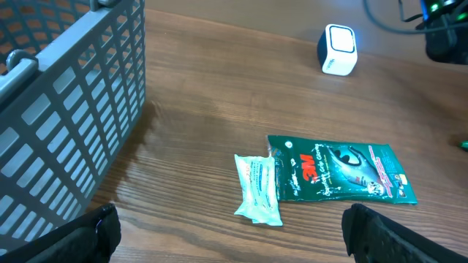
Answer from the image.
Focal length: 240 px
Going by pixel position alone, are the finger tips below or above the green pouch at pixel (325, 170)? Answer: The finger tips appear below the green pouch at pixel (325, 170) in the picture.
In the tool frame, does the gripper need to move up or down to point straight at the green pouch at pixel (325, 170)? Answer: You'd move down.
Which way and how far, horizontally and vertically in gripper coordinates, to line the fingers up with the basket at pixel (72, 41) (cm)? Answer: Move the gripper 14.5 cm left and 5.3 cm up.
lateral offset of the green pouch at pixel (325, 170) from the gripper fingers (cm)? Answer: 17.9 cm right.
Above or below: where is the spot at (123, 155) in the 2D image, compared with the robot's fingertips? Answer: In the 2D image, the spot at (123, 155) is above the robot's fingertips.
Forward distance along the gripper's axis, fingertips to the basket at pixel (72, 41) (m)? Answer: It's 0.152 m.
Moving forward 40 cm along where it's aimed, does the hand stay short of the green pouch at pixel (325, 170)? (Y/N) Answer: N.
